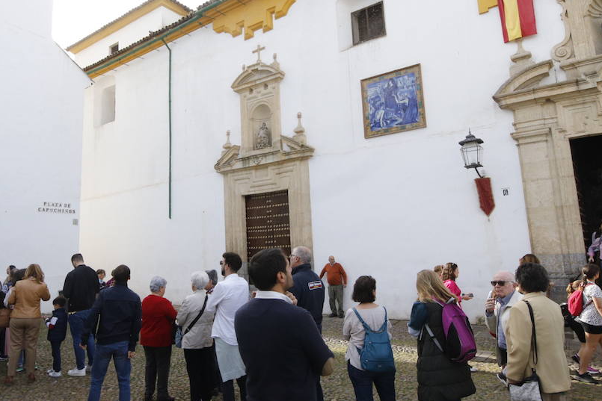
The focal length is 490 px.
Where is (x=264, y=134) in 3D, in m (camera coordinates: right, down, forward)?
(-1.16, -2.02, 14.54)

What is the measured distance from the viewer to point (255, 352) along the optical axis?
2555 millimetres

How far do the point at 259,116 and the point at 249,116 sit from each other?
0.31 meters

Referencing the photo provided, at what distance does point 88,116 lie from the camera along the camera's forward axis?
19955 millimetres

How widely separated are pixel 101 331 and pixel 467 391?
342 cm

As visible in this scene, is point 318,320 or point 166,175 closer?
point 318,320

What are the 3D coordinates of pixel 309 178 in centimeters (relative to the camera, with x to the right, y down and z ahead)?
(18, -64, 1348)

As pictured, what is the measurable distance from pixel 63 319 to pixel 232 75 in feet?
33.2

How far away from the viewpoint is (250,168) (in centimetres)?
1448

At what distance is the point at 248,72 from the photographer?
14.7 metres

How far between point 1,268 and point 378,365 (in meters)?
11.8

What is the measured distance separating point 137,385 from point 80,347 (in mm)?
1425

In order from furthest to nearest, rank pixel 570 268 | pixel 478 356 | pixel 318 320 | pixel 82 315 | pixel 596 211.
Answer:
pixel 596 211, pixel 570 268, pixel 478 356, pixel 82 315, pixel 318 320

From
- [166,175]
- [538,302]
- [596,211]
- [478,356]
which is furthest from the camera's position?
[166,175]

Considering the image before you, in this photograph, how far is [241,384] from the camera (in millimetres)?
4978

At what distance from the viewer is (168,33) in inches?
668

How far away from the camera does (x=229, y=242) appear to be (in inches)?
580

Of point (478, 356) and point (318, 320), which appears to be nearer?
point (318, 320)

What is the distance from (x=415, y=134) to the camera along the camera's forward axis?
39.3ft

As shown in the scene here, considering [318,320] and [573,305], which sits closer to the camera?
[318,320]

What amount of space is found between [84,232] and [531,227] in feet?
51.9

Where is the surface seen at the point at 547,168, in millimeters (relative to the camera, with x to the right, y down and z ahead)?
(4910, -684, 10491)

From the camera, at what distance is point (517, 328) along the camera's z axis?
3.70 metres
